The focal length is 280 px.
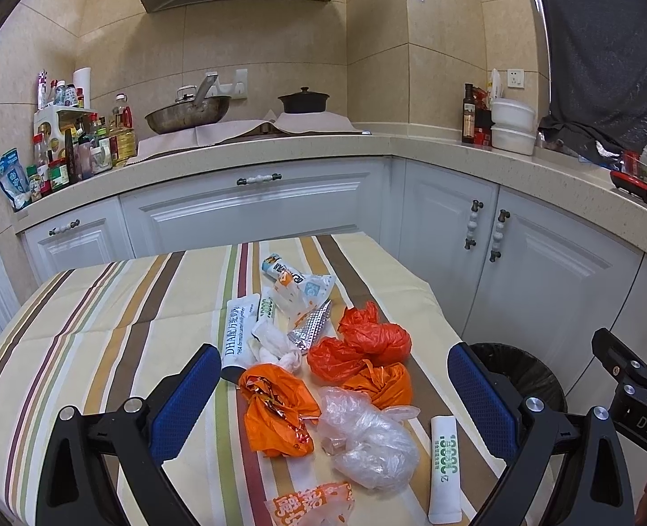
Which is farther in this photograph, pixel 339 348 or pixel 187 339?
pixel 187 339

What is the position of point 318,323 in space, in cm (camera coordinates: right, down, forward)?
(-0.5, 5.9, 26.6)

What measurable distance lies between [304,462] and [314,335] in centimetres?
12.4

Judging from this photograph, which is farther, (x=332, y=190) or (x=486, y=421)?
(x=332, y=190)

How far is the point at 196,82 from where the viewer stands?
904 millimetres

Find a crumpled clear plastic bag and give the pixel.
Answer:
[368,437]

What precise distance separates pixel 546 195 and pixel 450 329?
318 millimetres

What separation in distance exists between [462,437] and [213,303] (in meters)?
0.315

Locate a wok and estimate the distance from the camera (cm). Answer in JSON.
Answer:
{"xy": [187, 115], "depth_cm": 68.0}

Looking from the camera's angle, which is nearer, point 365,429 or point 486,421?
point 486,421

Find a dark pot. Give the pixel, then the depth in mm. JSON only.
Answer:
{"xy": [304, 101], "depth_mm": 858}

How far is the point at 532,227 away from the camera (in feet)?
1.360

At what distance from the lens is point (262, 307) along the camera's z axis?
303mm

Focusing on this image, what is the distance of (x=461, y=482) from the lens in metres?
0.128

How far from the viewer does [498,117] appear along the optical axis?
726 millimetres

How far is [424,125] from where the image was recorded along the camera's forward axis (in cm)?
85.1

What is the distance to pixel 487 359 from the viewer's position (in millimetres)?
467

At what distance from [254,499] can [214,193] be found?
0.669 metres

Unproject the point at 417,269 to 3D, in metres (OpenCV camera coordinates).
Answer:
(0.286, 0.018, 0.810)

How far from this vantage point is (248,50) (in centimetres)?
91.6

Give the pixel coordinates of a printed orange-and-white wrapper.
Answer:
(312,513)

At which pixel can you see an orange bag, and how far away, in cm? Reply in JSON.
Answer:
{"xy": [276, 415], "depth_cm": 15.4}
